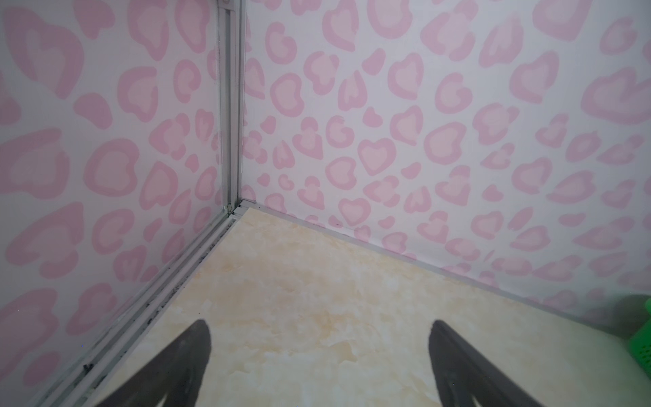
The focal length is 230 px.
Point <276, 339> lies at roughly 33.0 centimeters from the camera.
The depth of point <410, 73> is 37.1 centimeters.
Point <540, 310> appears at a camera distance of 48.2 centimeters.
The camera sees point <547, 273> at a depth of 48.3 centimeters.
